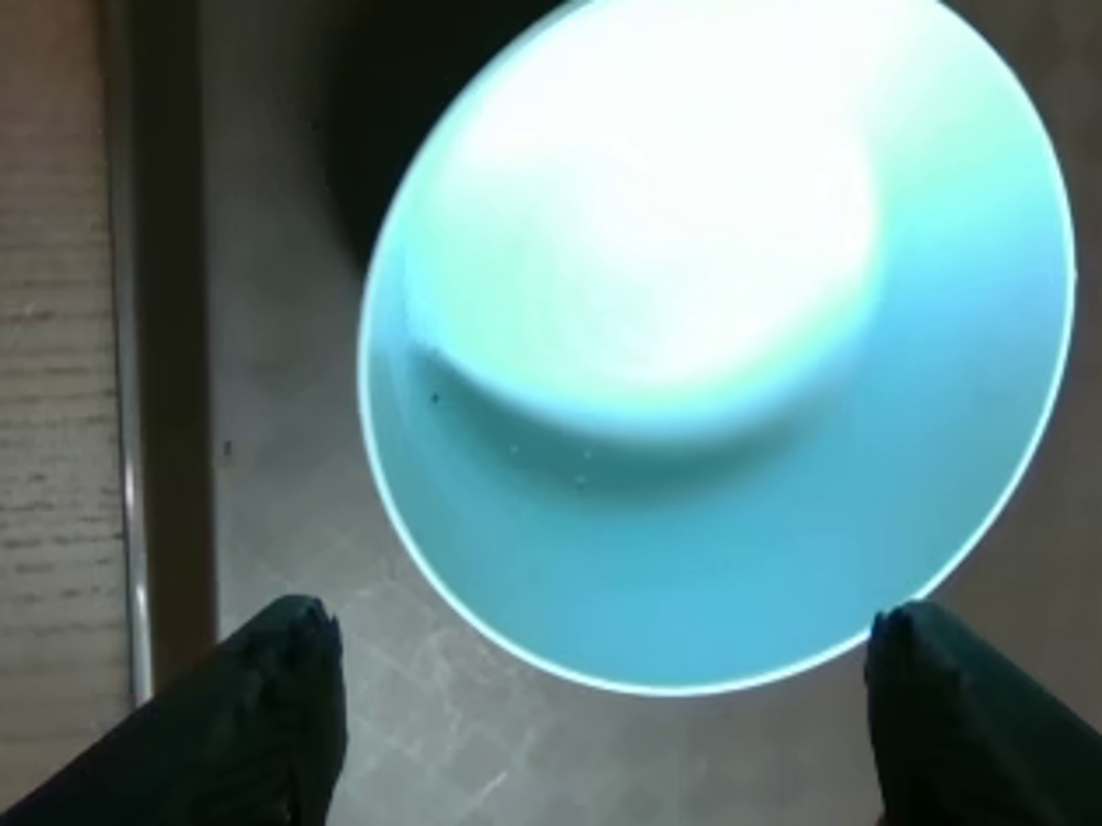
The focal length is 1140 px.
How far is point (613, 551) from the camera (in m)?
0.208
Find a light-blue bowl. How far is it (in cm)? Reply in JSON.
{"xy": [722, 295], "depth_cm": 22.3}
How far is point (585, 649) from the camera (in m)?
0.182
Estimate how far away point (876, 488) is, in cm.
21.1
